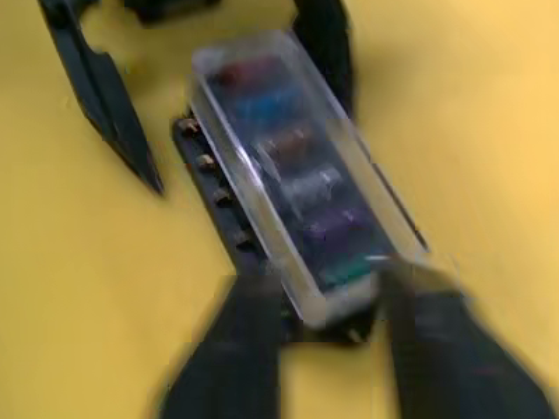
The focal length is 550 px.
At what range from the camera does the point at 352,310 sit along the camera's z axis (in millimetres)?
165

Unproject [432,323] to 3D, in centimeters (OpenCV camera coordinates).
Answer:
(2.1, 1.5, 7.3)

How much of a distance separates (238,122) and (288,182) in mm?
27

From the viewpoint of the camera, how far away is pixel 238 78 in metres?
0.186

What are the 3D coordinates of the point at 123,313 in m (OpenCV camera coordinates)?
(-0.052, 0.035, 0.182)

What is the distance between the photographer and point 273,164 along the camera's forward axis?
0.175 metres

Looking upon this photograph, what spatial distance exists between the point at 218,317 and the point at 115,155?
145mm

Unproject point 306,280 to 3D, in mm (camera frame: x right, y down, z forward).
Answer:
(8, 21, 161)

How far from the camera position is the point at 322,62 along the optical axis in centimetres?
20.8

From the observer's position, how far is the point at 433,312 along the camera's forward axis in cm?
7.6

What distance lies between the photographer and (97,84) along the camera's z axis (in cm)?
19.5

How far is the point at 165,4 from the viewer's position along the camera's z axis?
22.3 cm

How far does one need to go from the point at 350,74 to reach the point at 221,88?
0.180 ft

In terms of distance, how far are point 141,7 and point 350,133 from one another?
0.329ft

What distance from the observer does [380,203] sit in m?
0.175

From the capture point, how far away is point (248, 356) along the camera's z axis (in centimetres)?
7.0
